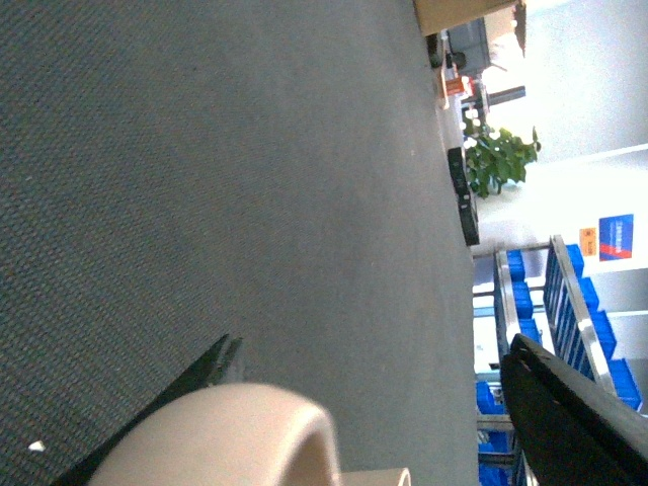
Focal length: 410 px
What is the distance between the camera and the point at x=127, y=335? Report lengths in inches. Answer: ~5 in
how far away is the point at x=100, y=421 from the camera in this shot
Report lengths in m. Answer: ~0.12 m
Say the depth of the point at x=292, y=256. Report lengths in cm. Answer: ~24 cm
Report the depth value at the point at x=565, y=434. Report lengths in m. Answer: ~0.08 m
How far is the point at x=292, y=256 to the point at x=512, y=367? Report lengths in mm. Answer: ~163 mm
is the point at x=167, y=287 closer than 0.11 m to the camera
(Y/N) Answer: N
